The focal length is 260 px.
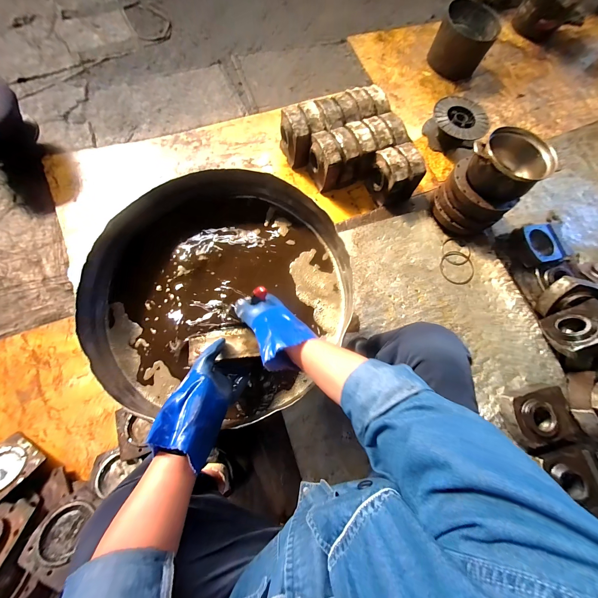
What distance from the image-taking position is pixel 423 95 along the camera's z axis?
135.0cm

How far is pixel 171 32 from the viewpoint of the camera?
1511 mm

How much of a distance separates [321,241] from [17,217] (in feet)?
5.802

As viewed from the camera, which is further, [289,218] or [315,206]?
[289,218]

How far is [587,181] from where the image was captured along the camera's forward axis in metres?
1.225

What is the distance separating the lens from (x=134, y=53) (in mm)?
1451

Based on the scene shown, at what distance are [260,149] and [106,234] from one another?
875mm

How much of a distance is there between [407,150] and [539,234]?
2.051ft

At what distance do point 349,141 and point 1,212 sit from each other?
196.6cm

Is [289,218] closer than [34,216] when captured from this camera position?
Yes

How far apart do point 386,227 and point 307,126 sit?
20.33 inches

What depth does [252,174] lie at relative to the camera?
0.652 metres

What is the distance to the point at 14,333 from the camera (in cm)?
115.8

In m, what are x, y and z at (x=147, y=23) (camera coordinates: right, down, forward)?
(-0.904, -1.640, 1.525)

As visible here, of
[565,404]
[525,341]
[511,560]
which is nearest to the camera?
[511,560]

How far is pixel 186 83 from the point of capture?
1.367 metres

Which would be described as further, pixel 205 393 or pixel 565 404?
pixel 565 404

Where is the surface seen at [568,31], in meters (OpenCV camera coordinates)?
(1.587, -1.574, 1.509)

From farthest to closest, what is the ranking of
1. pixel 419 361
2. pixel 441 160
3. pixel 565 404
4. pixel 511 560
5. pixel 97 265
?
pixel 441 160, pixel 565 404, pixel 97 265, pixel 419 361, pixel 511 560

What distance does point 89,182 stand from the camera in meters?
1.258

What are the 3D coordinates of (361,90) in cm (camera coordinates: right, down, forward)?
(26.6, -89.7, 110.0)

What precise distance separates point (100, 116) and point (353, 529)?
1.979m

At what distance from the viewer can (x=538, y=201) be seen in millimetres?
1169
